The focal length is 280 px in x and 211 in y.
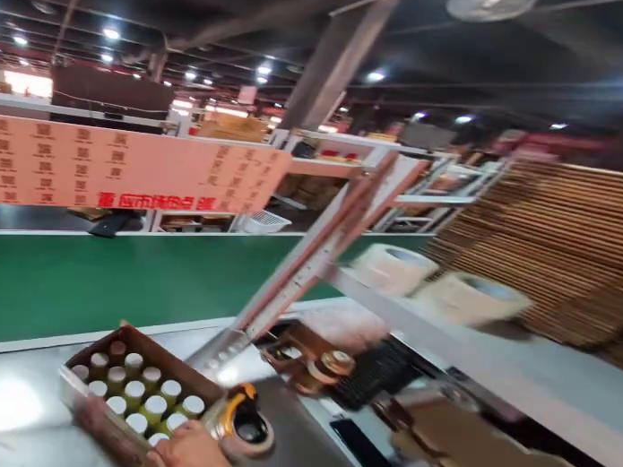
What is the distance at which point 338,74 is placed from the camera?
3.701 metres

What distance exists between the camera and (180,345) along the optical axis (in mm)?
898

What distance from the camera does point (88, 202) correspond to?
363 mm

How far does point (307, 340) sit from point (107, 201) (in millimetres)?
999

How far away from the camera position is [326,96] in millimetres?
3755

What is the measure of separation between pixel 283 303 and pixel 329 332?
0.254 m

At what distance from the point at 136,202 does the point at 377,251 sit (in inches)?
23.28

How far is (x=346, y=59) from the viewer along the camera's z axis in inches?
142.67

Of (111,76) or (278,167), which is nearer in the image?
(278,167)

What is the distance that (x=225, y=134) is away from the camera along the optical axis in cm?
153.0

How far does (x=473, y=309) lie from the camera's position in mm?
779

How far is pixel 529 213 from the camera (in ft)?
2.958

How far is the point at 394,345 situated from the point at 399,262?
2.683 feet

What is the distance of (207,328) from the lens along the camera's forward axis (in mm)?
1000

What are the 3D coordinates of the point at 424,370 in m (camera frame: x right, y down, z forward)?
(0.411, 0.732, 1.480)

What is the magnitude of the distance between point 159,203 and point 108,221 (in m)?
1.393

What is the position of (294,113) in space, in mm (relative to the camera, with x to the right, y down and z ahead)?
(-225, -1955, 4145)

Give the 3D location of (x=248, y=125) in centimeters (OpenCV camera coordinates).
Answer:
(-29.8, -73.9, 160.5)

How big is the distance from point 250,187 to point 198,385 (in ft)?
1.731
